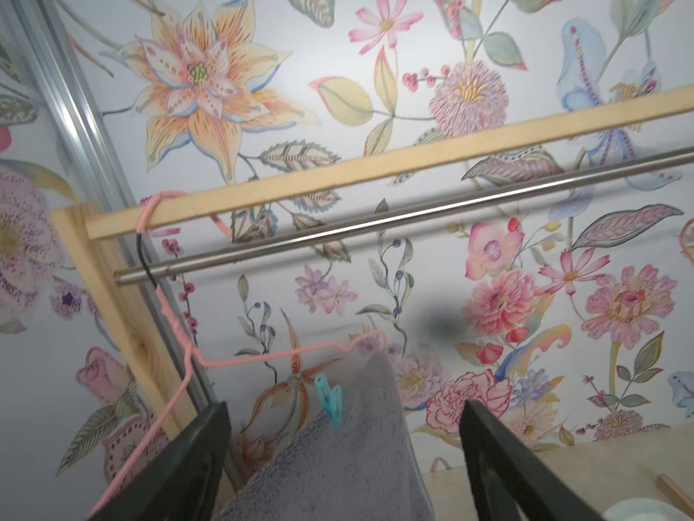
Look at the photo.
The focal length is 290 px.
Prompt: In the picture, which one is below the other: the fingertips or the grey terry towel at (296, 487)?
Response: In the picture, the grey terry towel at (296, 487) is below the fingertips.

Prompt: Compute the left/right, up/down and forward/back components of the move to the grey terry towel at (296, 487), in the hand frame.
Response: Travel 0.044m left, 0.197m down and 0.079m forward.

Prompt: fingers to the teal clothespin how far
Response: 0.203m away.

